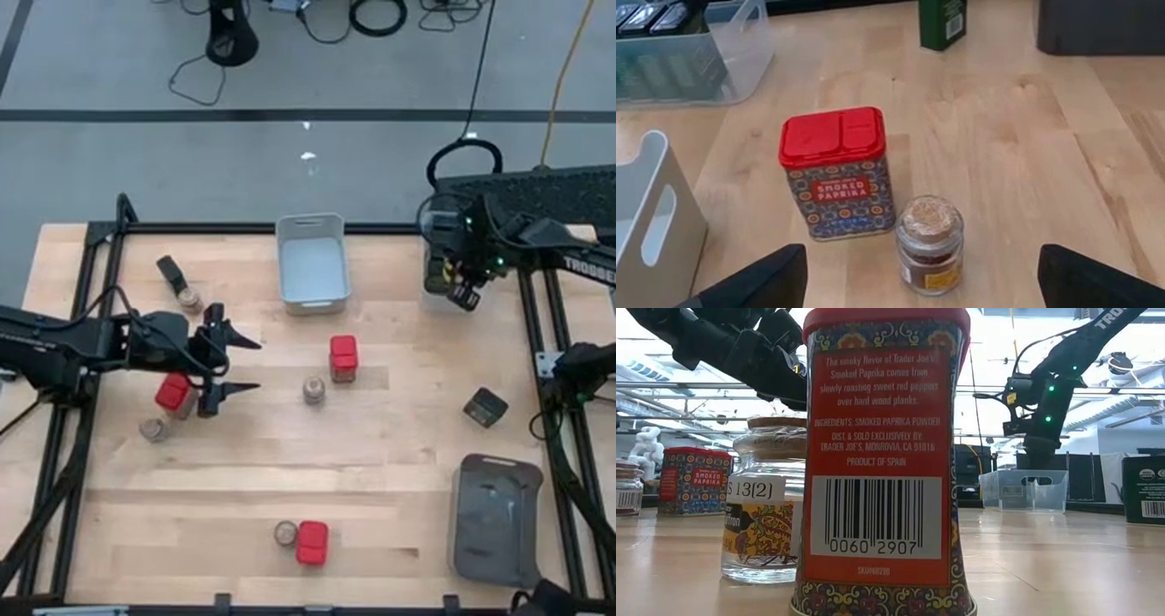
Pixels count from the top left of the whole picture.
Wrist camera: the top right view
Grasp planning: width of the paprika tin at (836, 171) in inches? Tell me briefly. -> Something like 2.4 inches.
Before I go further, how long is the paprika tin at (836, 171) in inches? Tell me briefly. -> Probably 3.5 inches.
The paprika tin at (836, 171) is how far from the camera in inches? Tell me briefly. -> Its depth is about 10.0 inches.
